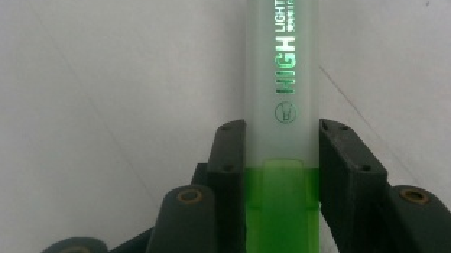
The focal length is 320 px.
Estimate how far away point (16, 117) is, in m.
0.137
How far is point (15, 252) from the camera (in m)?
0.125
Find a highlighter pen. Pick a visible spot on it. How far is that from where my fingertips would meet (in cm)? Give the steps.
Where the fingertips would meet: pixel (278, 146), depth ≈ 11.2 cm
Highlighter pen: pixel (282, 247), depth ≈ 7.9 cm
Forward = object depth - fingertip depth = 7.9 - 11.2 = -3.3 cm
Right of the fingertips ≈ -0.2 cm
Down from the fingertips ≈ 2.4 cm
Straight-line distance = sqrt(forward^2 + right^2 + down^2) = sqrt((-3.3)^2 + (-0.2)^2 + 2.4^2) = 4.1 cm
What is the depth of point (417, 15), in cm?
14.3
